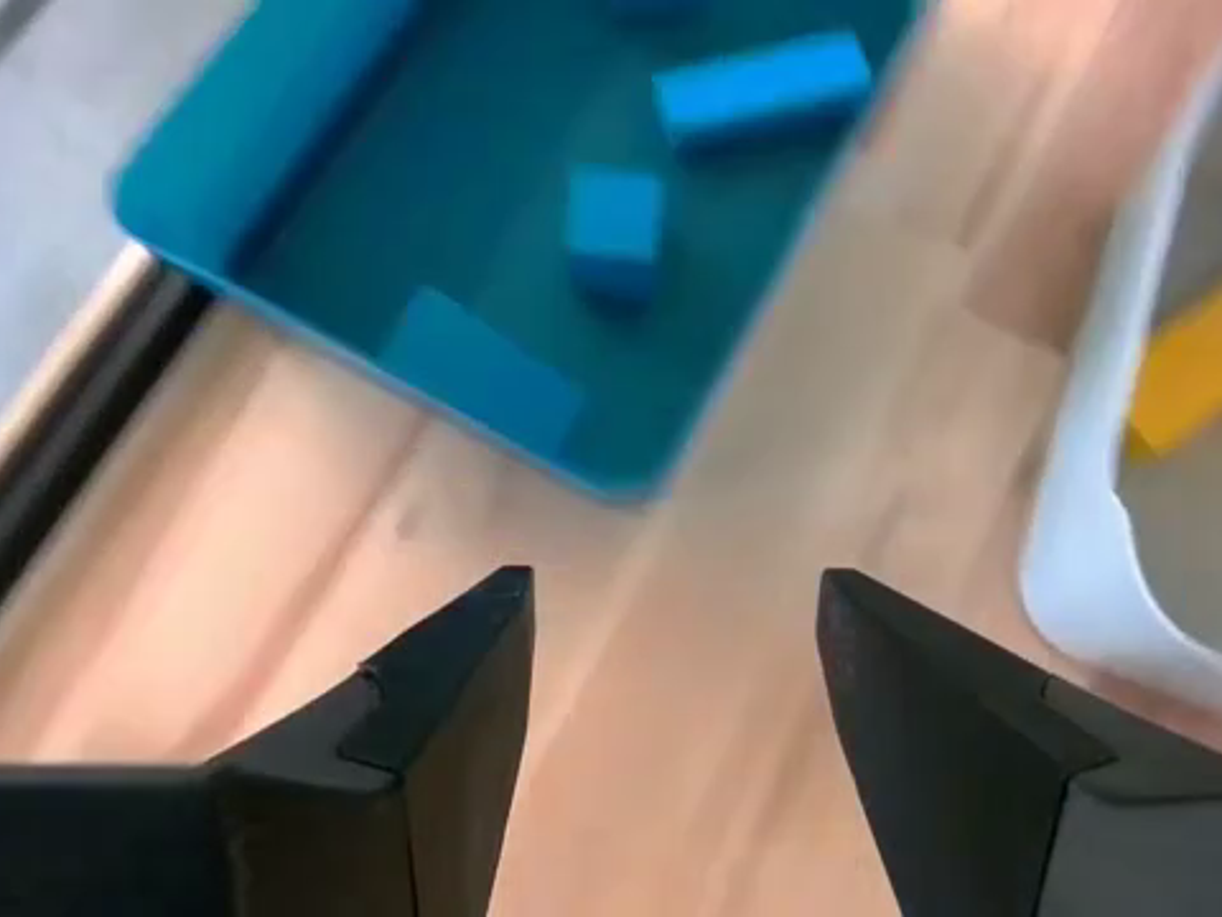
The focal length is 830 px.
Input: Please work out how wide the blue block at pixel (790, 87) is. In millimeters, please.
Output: Close to 30 millimeters.
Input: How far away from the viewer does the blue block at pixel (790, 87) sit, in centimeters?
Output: Roughly 29.1 centimeters from the viewpoint.
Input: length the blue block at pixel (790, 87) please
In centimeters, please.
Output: 7.5 centimeters or so.
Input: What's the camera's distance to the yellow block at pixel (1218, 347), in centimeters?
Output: Roughly 25.4 centimeters.
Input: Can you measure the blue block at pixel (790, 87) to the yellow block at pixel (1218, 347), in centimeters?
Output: roughly 16.3 centimeters
